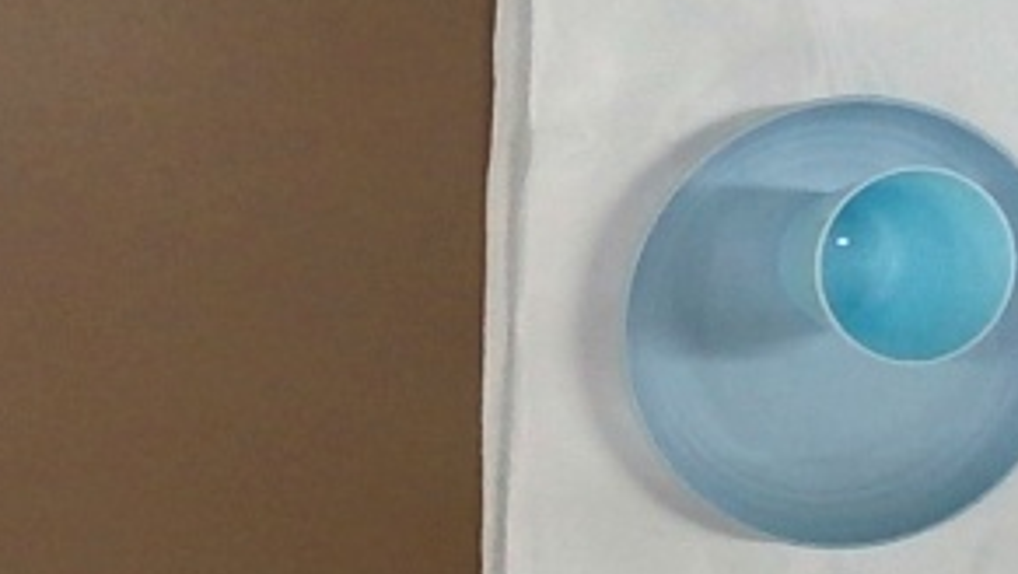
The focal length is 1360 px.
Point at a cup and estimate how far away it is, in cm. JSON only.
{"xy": [914, 264], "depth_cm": 58.3}
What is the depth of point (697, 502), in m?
0.621
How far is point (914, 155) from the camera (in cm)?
59.4
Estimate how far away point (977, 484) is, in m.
0.607
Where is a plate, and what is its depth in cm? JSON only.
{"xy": [750, 407], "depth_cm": 61.0}
